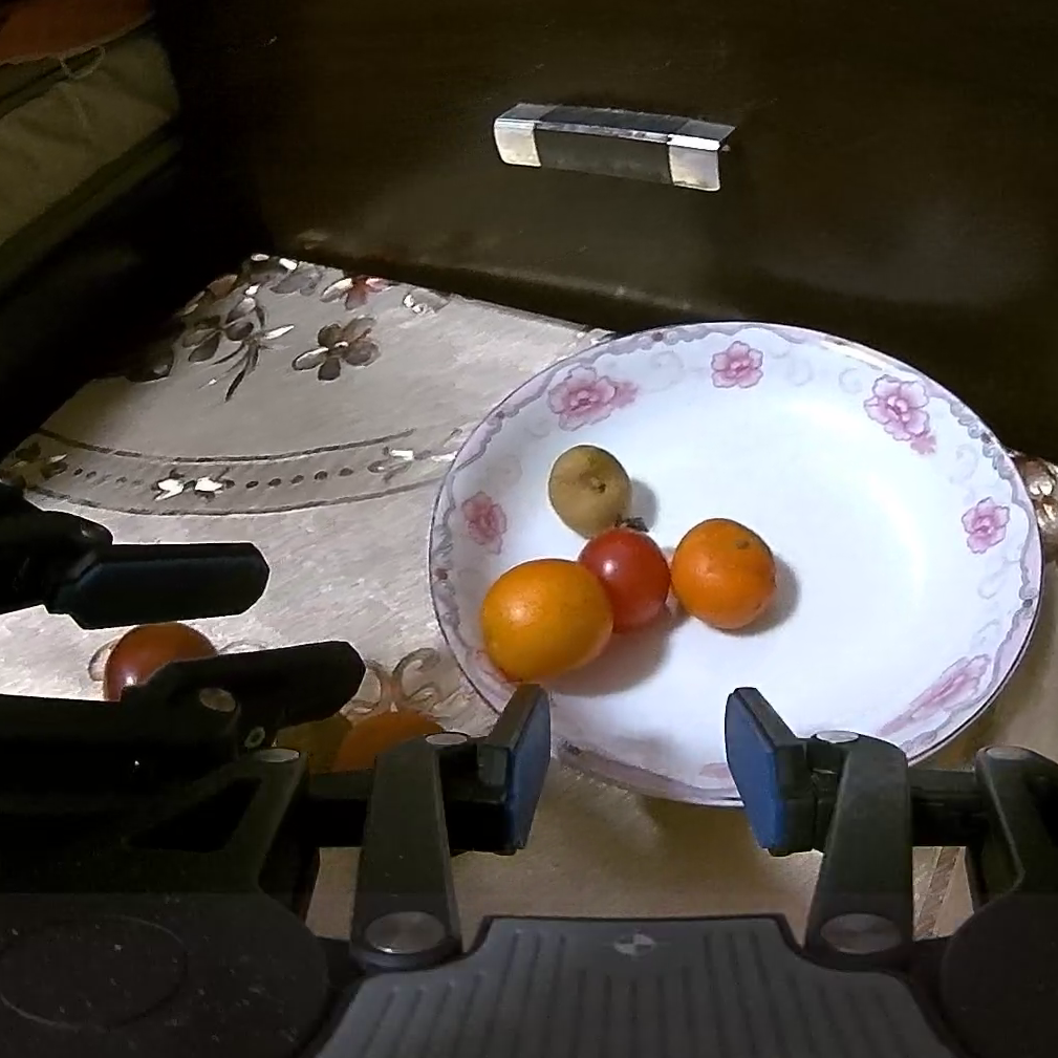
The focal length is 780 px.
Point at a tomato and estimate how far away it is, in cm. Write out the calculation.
Location: (625, 578)
Endpoints: (607, 531), (654, 622)
Size in the image = √((654 − 607)² + (622 − 531)²) = 102 px
Actual size ≈ 2.9 cm
Distance from the camera = focal length × actual size ÷ size in the image = 780 × 2.9 ÷ 102 = 22.2 cm
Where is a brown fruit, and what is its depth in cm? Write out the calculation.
Location: (588, 490)
Endpoints: (555, 513), (623, 468)
Size in the image = √((623 − 555)² + (513 − 468)²) = 82 px
Actual size ≈ 2.6 cm
Distance from the camera = focal length × actual size ÷ size in the image = 780 × 2.6 ÷ 82 = 24.7 cm
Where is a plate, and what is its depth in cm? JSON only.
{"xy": [1001, 618], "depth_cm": 19.6}
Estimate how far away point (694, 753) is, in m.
0.20
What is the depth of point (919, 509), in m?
0.24
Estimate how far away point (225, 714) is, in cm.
11.7
